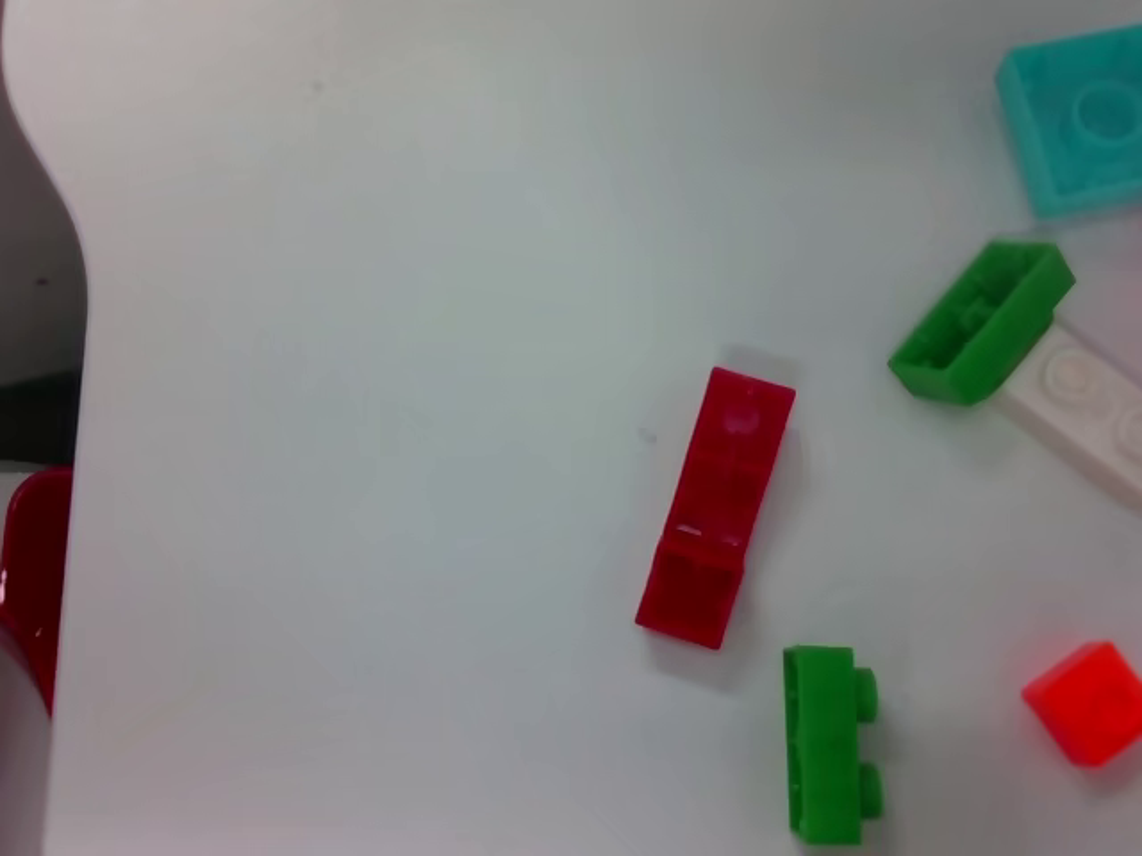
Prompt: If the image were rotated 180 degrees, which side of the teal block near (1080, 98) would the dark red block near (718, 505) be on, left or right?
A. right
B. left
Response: A. right

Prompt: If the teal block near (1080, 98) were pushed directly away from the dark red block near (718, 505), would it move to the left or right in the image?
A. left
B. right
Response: B. right

